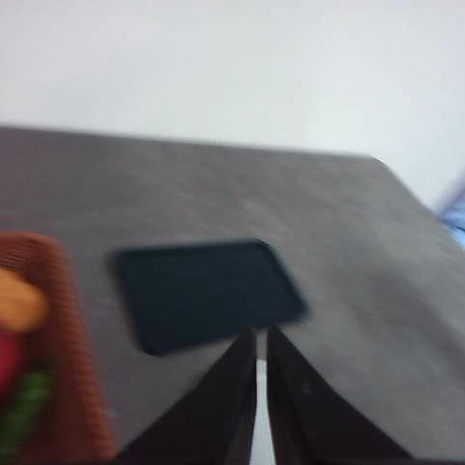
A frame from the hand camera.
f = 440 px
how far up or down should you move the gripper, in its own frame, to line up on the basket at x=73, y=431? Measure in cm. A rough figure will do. It's 22 cm down.
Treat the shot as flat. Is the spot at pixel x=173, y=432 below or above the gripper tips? In the shot, the spot at pixel x=173, y=432 is below the gripper tips.
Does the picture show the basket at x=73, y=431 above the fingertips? No.
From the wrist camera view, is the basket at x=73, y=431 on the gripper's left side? Yes
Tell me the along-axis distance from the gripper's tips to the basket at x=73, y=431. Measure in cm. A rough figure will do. Looks like 19 cm.
